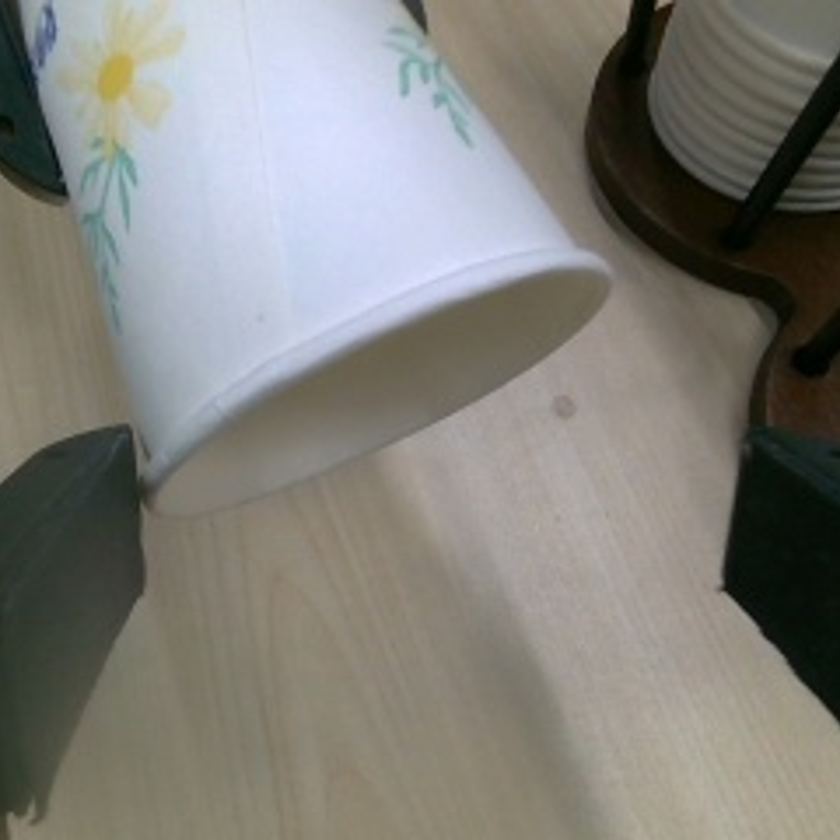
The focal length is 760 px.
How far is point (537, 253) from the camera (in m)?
0.080
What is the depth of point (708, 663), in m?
0.165
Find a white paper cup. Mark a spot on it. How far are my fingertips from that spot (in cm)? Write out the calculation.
Where the fingertips would meet: at (426, 463), depth ~ 11.2 cm
White paper cup: at (344, 271), depth ~ 7.3 cm
Ahead = object depth - fingertip depth = 7.3 - 11.2 = -3.9 cm
Right of the fingertips ~ -1.1 cm
Down from the fingertips ~ -2.1 cm
Distance = sqrt(ahead**2 + right**2 + down**2) = sqrt((-3.9)**2 + (-1.1)**2 + (-2.1)**2) = 4.6 cm
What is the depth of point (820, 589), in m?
0.078
